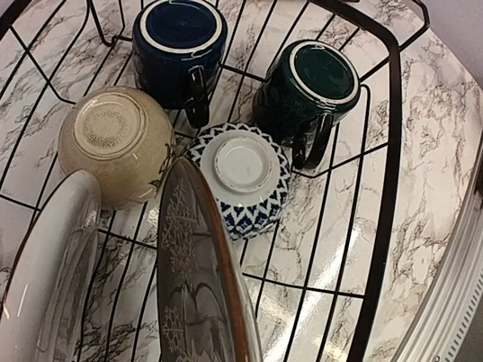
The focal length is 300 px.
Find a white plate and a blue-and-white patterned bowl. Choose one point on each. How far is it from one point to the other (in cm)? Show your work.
White plate: pixel (39, 320), depth ≈ 10.3 cm
Blue-and-white patterned bowl: pixel (245, 167), depth ≈ 24.8 cm
Gap in the image plane ≈ 12.2 cm
Depth gap = 24.8 - 10.3 = 14.5 cm
Total distance = √(gap in the image plane² + depth gap²) = √(12.2² + 14.5²) = 18.9 cm
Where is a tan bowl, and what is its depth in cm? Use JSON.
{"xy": [117, 134], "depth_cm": 21.3}
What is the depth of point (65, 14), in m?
0.287
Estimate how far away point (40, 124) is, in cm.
27.1
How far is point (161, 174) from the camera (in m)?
0.254
